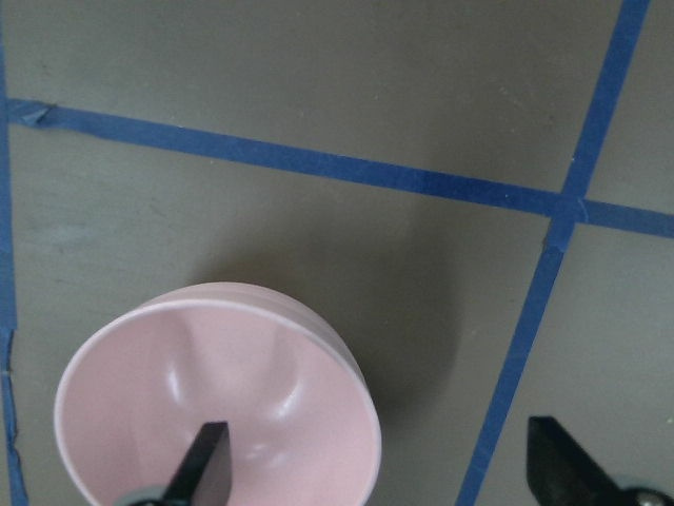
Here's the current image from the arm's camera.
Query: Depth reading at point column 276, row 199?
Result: 20.0 centimetres.
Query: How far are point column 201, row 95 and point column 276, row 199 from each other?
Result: 4.9 centimetres.
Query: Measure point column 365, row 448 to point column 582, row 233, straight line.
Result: 12.3 centimetres.
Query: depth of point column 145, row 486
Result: 20.4 centimetres.
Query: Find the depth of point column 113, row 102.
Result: 18.8 centimetres.
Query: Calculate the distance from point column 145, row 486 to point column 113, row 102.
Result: 15.7 centimetres.
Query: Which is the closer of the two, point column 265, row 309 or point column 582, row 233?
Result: Point column 265, row 309.
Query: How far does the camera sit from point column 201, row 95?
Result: 18.6 centimetres.
